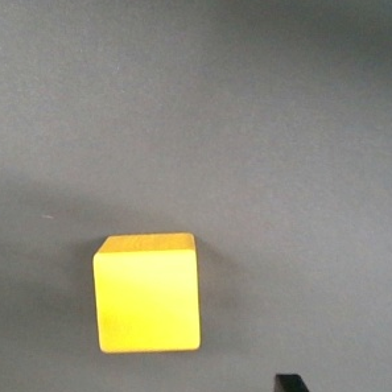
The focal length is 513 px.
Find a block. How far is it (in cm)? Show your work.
Pixel: (147, 293)
Opposite edges: (95, 295), (198, 290)
Size in pixels = √((198 − 95)² + (295 − 290)²) = 103 px
Physical size ≈ 4.9 cm
Distance from the camera = focal length × physical size ÷ size in pixels = 513 × 4.9 ÷ 103 = 24.4 cm
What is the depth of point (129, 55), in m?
0.285
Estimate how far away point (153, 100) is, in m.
0.286
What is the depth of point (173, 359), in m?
0.303
